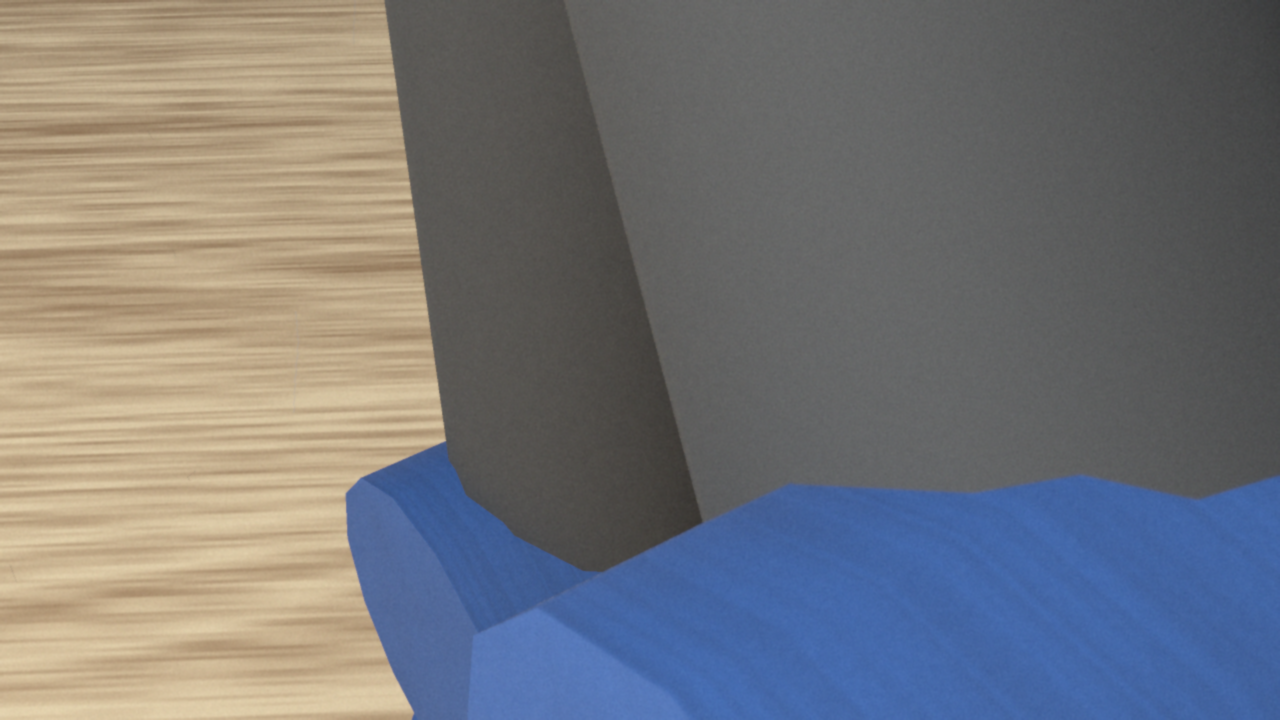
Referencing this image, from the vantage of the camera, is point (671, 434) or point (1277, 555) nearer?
point (1277, 555)

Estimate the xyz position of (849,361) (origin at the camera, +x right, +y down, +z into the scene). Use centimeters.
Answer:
(1.8, 0.0, 14.4)

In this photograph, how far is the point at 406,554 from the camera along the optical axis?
15.95 inches

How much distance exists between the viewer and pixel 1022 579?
12.7cm

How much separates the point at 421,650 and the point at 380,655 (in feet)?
0.48

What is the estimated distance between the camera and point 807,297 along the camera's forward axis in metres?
0.15

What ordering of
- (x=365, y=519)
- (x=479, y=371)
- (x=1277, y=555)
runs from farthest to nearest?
(x=365, y=519)
(x=479, y=371)
(x=1277, y=555)

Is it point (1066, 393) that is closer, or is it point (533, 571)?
point (1066, 393)

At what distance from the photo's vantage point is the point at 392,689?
556 mm

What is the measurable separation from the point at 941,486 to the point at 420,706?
0.33 meters

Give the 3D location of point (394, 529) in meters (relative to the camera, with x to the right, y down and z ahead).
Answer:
(-0.059, 0.041, 0.406)

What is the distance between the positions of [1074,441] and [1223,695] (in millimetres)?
25

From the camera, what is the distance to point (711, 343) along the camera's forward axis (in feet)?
0.51

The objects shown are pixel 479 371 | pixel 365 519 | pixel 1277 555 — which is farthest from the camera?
pixel 365 519

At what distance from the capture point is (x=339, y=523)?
0.61 metres

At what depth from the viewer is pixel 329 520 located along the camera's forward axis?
24.15 inches

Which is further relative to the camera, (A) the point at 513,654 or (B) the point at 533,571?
(B) the point at 533,571

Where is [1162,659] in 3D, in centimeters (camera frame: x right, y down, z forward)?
(3.7, 2.1, 12.1)

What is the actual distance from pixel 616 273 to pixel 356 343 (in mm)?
366

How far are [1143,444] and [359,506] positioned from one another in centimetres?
31.4

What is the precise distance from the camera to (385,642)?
1.505ft

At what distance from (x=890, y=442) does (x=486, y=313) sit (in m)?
0.22

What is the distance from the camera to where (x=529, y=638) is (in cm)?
14.2
